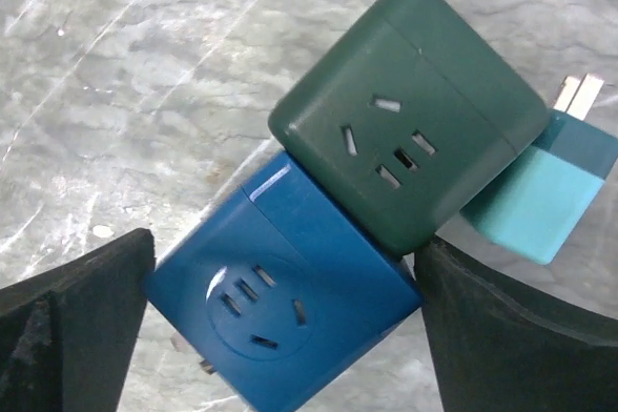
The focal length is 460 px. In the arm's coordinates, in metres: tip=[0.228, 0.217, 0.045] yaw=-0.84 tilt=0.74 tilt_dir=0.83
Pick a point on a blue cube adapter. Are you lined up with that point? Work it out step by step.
Blue cube adapter: at (276, 288)
Going straight down, the gripper lands at: (281, 239)
Gap right in the image ≈ 0.002 m
Gap up in the image ≈ -0.007 m
Image right, in the arm's axes = (cos(yaw), sin(yaw)) = (cos(-0.84), sin(-0.84)) = (0.667, -0.745)
Image up, in the arm's axes = (-sin(yaw), cos(yaw)) = (0.745, 0.667)
Move = gap right * image right + gap up * image up = 0.002 * (0.667, -0.745) + (-0.007) * (0.745, 0.667) = (-0.004, -0.006) m
Target = tip + move = (0.228, 0.217) + (-0.004, -0.006) = (0.224, 0.211) m
Distance to move = sqrt((-0.004)^2 + (-0.006)^2) = 0.007 m
Lined up (within 0.02 m)? 0.007 < 0.02, so yes
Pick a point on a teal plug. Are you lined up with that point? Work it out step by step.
Teal plug: at (524, 212)
Going straight down, the gripper lands at: (281, 239)
Gap right in the image ≈ 0.075 m
Gap up in the image ≈ 0.010 m
Image right, in the arm's axes = (cos(yaw), sin(yaw)) = (cos(-0.84), sin(-0.84)) = (0.667, -0.745)
Image up, in the arm's axes = (-sin(yaw), cos(yaw)) = (0.745, 0.667)
Move = gap right * image right + gap up * image up = 0.075 * (0.667, -0.745) + 0.010 * (0.745, 0.667) = (0.057, -0.049) m
Target = tip + move = (0.228, 0.217) + (0.057, -0.049) = (0.285, 0.168) m
Distance to move = sqrt(0.057^2 + (-0.049)^2) = 0.075 m
Lined up (within 0.02 m)? 0.075 >= 0.02, so no
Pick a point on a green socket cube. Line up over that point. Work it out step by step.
Green socket cube: at (410, 116)
Going straight down, the gripper lands at: (281, 239)
Gap right in the image ≈ 0.037 m
Gap up in the image ≈ 0.040 m
Image right, in the arm's axes = (cos(yaw), sin(yaw)) = (cos(-0.84), sin(-0.84)) = (0.667, -0.745)
Image up, in the arm's axes = (-sin(yaw), cos(yaw)) = (0.745, 0.667)
Move = gap right * image right + gap up * image up = 0.037 * (0.667, -0.745) + 0.040 * (0.745, 0.667) = (0.054, -0.001) m
Target = tip + move = (0.228, 0.217) + (0.054, -0.001) = (0.282, 0.216) m
Distance to move = sqrt(0.054^2 + (-0.001)^2) = 0.054 m
Lined up before the move (within 0.02 m)? 0.054 >= 0.02, so no
